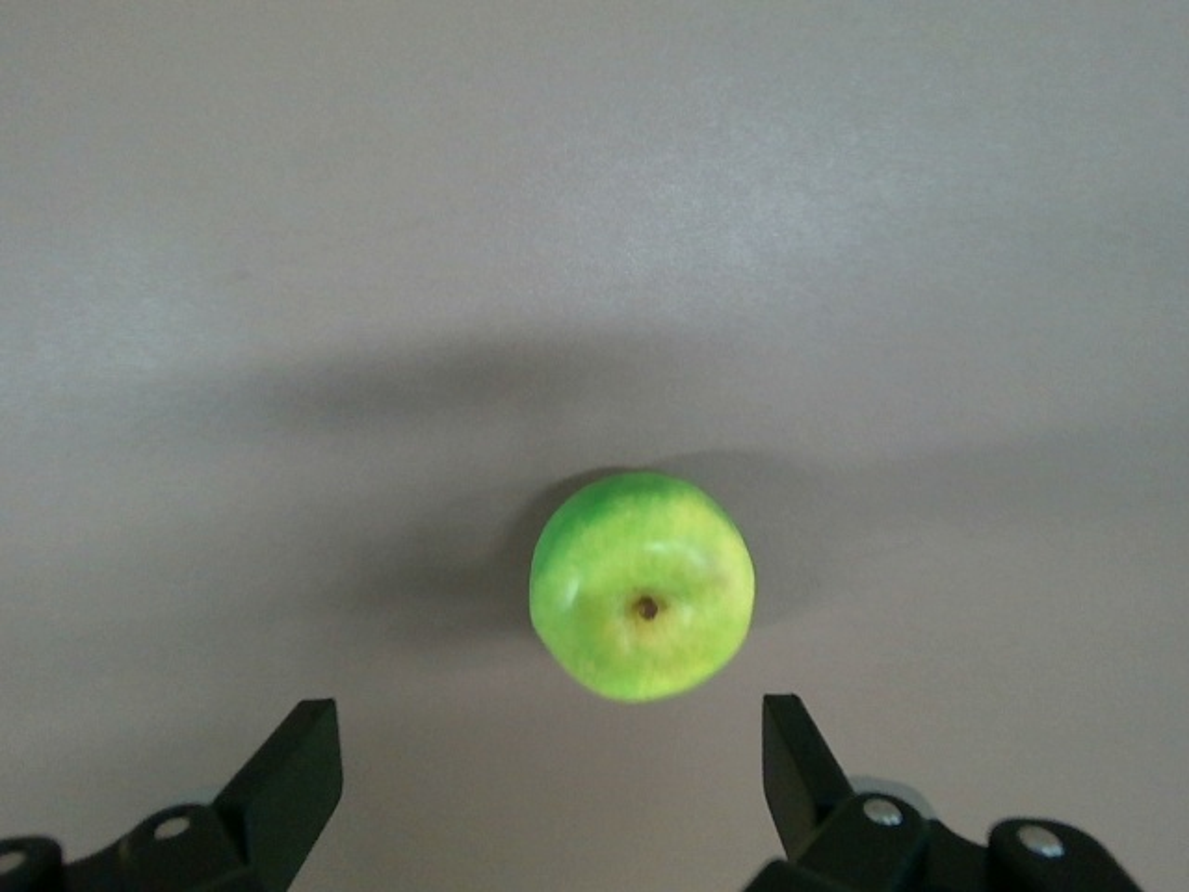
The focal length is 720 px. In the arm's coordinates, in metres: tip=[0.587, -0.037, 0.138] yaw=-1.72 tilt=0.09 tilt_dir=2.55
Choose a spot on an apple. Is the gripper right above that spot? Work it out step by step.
Apple: at (643, 584)
Where the gripper would land: (575, 572)
Offset right in the image ≈ 0.023 m
Offset up in the image ≈ -0.005 m
Image right, in the arm's axes = (cos(yaw), sin(yaw)) = (cos(-1.72), sin(-1.72)) = (-0.149, -0.989)
Image up, in the arm's axes = (-sin(yaw), cos(yaw)) = (0.989, -0.149)
Move = offset right × image right + offset up × image up = 0.023 × (-0.149, -0.989) + (-0.005) × (0.989, -0.149) = (-0.008, -0.022) m
Goal = tip + move = (0.587, -0.037) + (-0.008, -0.022) = (0.579, -0.059) m
Length of the move = √((-0.008)² + (-0.022)²) = 0.023 m
Lined up (within 0.02 m)? 0.023 ≥ 0.02, so no
